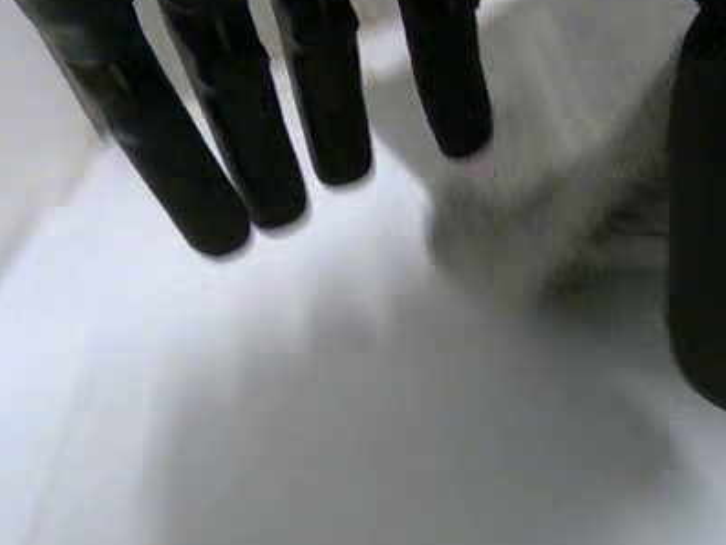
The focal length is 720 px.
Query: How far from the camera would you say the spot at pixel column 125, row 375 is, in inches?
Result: The spot at pixel column 125, row 375 sits about 10.2 inches away.
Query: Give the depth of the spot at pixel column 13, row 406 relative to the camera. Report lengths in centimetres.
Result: About 27.0 centimetres.
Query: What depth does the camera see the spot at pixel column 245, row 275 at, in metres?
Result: I'd estimate 0.293 metres.
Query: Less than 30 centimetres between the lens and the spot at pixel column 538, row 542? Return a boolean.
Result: True
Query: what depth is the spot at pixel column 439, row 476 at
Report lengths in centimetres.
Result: I'd say 16.2 centimetres.
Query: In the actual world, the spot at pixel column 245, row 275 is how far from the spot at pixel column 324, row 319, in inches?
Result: The distance is about 2.5 inches.
